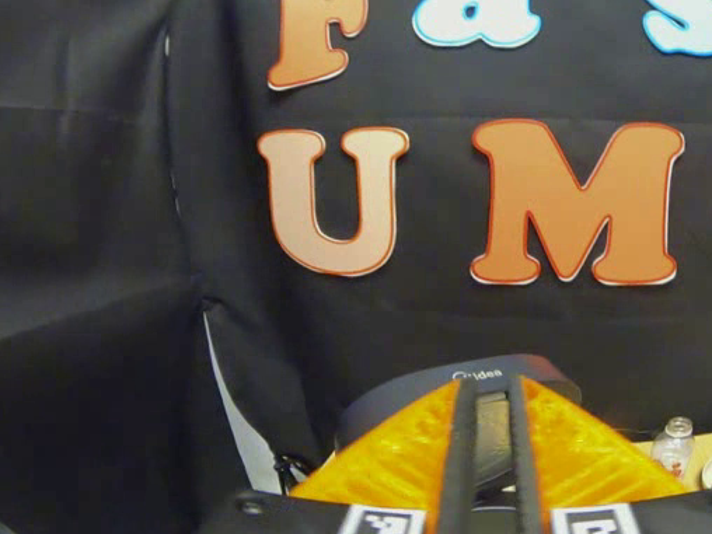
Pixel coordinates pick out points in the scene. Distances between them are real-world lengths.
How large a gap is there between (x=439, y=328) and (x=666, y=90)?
24.06 inches

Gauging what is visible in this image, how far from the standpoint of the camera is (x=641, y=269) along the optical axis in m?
0.615

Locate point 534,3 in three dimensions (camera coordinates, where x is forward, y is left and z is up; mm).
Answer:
(580, -276, 498)

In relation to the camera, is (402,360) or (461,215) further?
(402,360)

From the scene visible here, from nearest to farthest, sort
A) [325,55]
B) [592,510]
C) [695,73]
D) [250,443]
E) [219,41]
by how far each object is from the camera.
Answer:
[592,510] → [695,73] → [325,55] → [219,41] → [250,443]

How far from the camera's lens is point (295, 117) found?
792mm

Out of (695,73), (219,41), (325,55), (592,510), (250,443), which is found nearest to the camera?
(592,510)

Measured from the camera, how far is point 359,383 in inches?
35.95

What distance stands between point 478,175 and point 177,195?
647 millimetres

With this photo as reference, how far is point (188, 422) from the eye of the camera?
92.4 centimetres

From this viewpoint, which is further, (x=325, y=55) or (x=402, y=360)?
(x=402, y=360)

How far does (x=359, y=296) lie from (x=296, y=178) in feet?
0.893

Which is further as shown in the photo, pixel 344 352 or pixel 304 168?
pixel 344 352

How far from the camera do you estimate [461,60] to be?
0.650 m

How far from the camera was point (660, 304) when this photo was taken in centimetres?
61.9

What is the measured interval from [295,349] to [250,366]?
0.137 meters

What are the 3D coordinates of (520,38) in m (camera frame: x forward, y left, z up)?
(0.604, -0.253, 0.423)

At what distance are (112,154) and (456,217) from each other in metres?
0.668

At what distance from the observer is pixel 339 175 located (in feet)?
2.560

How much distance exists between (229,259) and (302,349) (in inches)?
10.38

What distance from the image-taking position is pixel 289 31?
2.477 ft

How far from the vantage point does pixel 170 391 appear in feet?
2.892

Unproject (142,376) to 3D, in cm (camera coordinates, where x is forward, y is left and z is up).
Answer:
(80.9, 44.1, -26.0)
